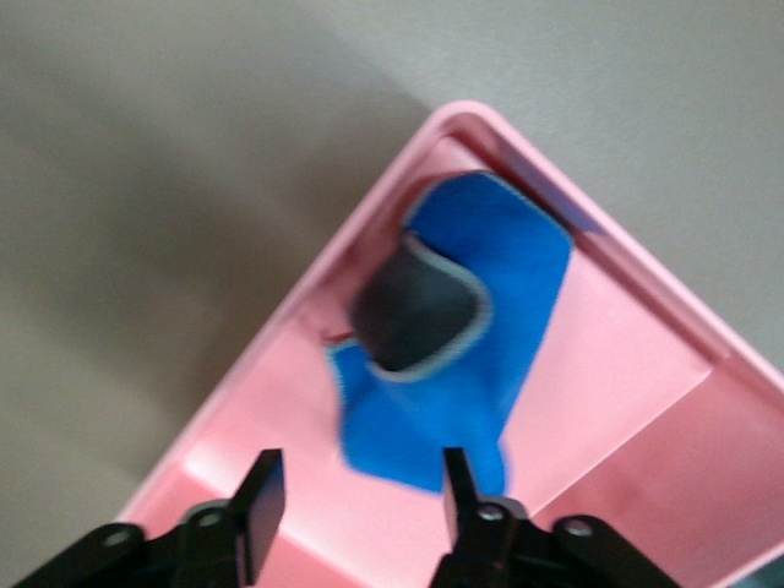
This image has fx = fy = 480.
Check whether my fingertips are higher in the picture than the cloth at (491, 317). no
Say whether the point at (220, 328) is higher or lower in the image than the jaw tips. higher
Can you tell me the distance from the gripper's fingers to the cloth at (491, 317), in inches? 3.9
